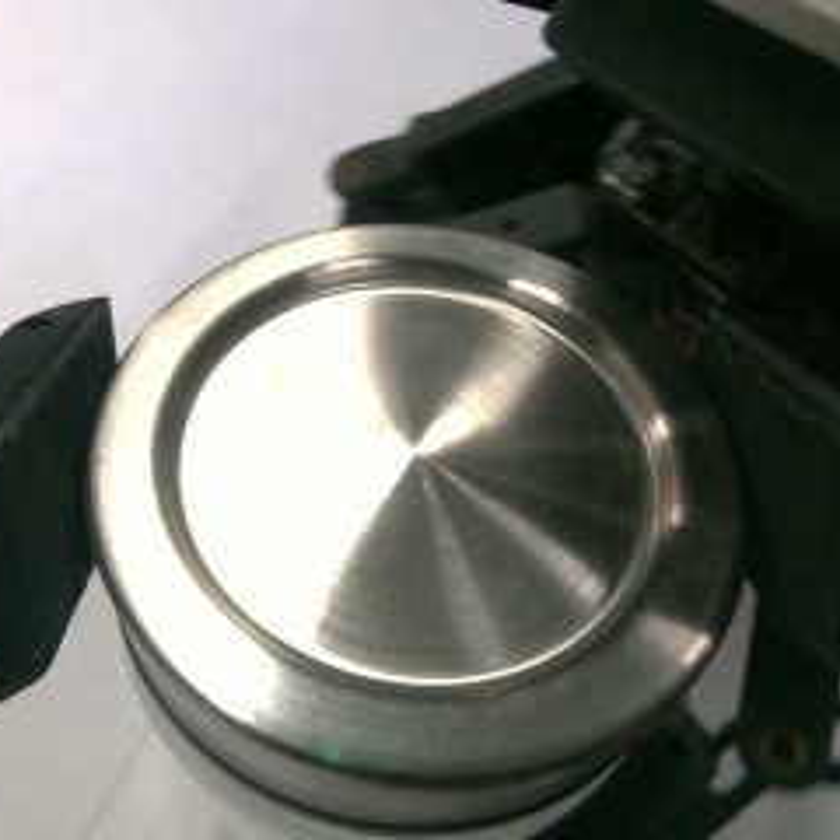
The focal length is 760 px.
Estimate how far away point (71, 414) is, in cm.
8.7
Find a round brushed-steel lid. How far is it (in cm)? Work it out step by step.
Location: (411, 477)
Endpoints: (96, 526), (736, 526)
Span in the image = 736 - 96 = 640 px
Real span ~ 6.7 cm
Depth = focal length * real span / span in the image = 760 * 6.7 / 640 = 8.0 cm
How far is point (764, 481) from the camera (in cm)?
8.5
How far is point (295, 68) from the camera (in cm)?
38.3
